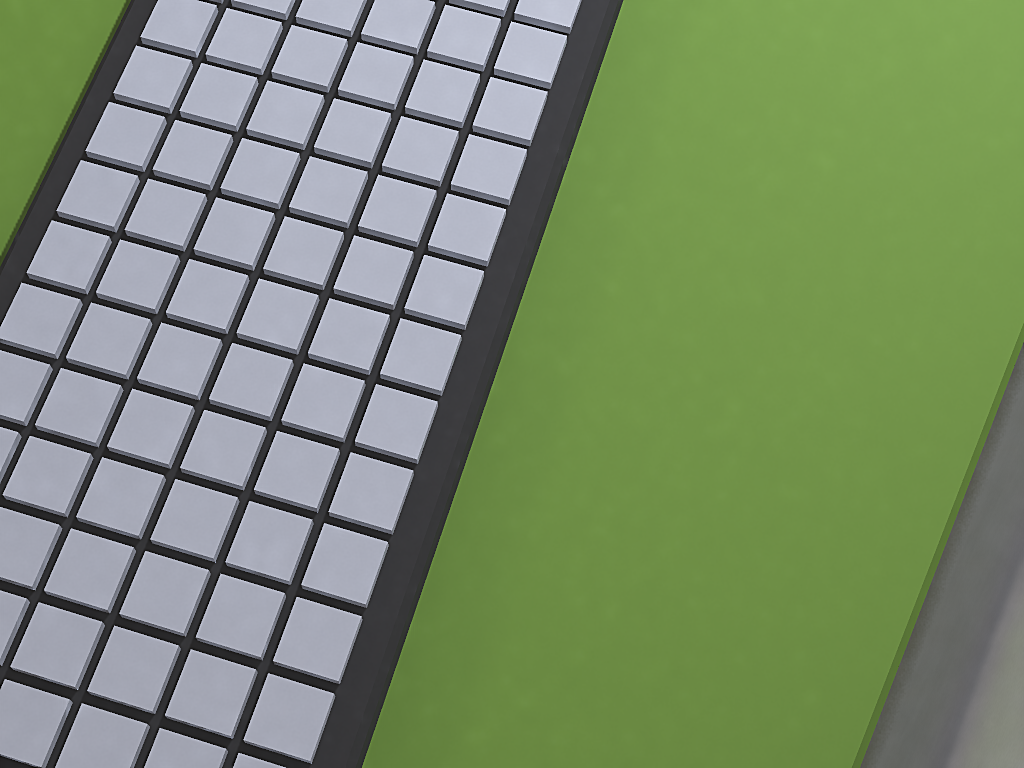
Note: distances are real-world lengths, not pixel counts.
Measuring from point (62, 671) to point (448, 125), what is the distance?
0.173 m

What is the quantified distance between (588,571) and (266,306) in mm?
105

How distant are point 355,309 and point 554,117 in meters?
0.078

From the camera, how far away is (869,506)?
1.356 ft

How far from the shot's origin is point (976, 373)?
16.87 inches

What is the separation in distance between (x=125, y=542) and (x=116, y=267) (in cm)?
7.3

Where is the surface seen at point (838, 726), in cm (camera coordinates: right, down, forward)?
(7.7, 8.1, 39.1)

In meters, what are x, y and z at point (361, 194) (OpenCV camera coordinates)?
(-0.040, -0.050, 0.433)

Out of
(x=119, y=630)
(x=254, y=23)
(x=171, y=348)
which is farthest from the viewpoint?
(x=254, y=23)

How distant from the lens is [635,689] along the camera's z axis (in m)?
0.394

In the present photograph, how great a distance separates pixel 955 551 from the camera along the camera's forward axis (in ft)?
1.847

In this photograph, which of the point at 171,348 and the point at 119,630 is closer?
the point at 119,630

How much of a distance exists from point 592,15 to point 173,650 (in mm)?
207

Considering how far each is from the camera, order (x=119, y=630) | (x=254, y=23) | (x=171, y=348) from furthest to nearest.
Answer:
(x=254, y=23) > (x=171, y=348) > (x=119, y=630)

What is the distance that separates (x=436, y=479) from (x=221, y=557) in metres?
0.055

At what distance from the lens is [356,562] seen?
38.9 cm

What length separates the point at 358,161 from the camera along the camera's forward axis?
0.435m

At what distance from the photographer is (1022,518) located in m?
0.450

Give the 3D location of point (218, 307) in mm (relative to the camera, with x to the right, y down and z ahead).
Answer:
(-74, -19, 416)

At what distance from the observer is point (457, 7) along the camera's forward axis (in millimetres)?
457

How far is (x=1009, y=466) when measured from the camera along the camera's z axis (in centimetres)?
52.1
